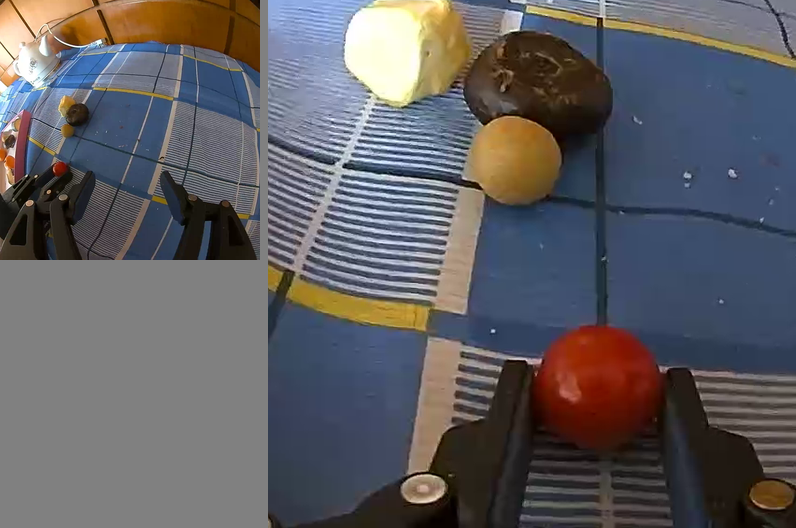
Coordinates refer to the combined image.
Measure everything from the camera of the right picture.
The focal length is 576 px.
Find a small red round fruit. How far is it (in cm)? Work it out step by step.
Location: (596, 396)
Endpoints: (535, 373), (661, 402)
Size in pixels = √((661 − 535)² + (402 − 373)²) = 129 px
Actual size ≈ 2.5 cm
Depth = focal length × actual size ÷ size in pixels = 576 × 2.5 ÷ 129 = 11.2 cm
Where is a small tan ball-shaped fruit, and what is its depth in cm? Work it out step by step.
Location: (517, 161)
Endpoints: (473, 143), (558, 180)
Size in pixels = √((558 − 473)² + (180 − 143)²) = 93 px
Actual size ≈ 2.5 cm
Depth = focal length × actual size ÷ size in pixels = 576 × 2.5 ÷ 93 = 15.5 cm
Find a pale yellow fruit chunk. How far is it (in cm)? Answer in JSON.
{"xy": [404, 46], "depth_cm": 16.5}
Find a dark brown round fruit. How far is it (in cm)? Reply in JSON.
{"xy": [538, 83], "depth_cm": 16.5}
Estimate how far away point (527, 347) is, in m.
0.132
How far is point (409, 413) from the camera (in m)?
0.114
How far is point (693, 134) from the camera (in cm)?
20.0
